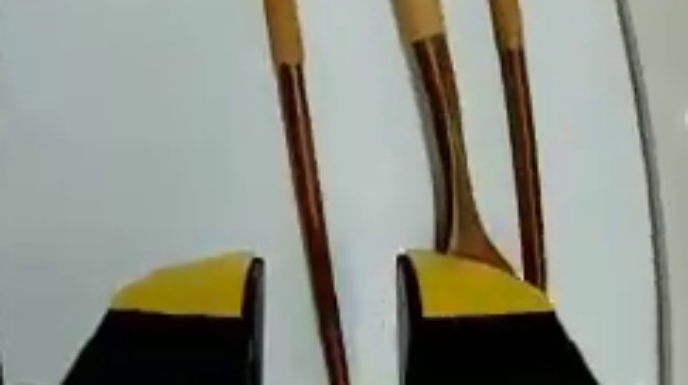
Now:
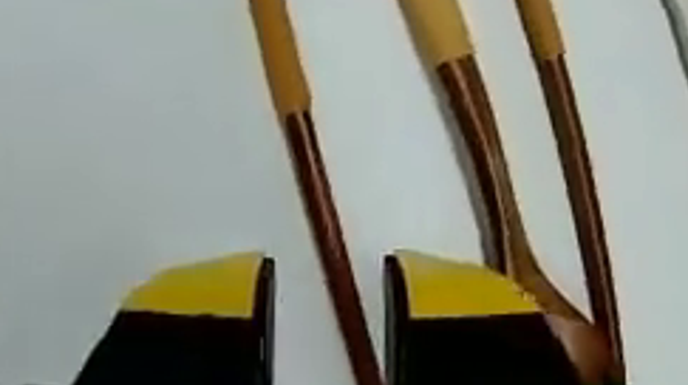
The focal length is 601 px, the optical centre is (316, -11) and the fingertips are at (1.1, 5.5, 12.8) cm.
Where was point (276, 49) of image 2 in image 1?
[278, 11]
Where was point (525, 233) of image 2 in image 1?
[472, 196]
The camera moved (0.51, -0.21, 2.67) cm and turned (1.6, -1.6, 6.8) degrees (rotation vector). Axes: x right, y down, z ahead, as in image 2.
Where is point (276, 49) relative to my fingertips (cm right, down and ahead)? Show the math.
Same point in image 1: (278, 11)
Lens distortion: small
Without the rotation = (278, 11) rotated by (-1.6, 1.6, -6.8) degrees = (299, 31)
Disparity in x = 299 − 276 = 23 px
Pixels from centre = 299 − 316 = -17 px
Depth = (focal length × move right − pixels from centre × move ahead) ÷ disparity = (601 × 0.51 − (-17) × 2.67) ÷ 23 = (306.51 − (-45.39)) ÷ 23 = 351.9 ÷ 23 = 15.3 cm
Right of the camera = (x − centre x) × depth ÷ focal length = (276 − 316) × 15.3 ÷ 601 = -1.0 cm
Down from the camera = (y − centre y) × depth ÷ focal length = (49 − (-11)) × 15.3 ÷ 601 = 1.5 cm
From the fingertips = (right, down, depth) − fingertips = (-1.0, 1.5, 15.3) − (1.1, 5.5, 12.8) = (-2.1, -4.0, 2.5) cm
Between the fingers? no
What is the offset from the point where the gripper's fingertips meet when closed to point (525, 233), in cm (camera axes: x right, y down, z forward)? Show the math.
Same point in image 1: (472, 196)
Lens distortion: too large to triangulate
Depth by eye ≈ 14.1 cm
Right of the camera ≈ 5.4 cm
Down from the camera ≈ 6.4 cm
From the fingertips = (right, down, depth) − fingertips = (5.4, 6.4, 14.1) − (1.1, 5.5, 12.8) = (4.3, 0.9, 1.3) cm
Between the fingers? maybe
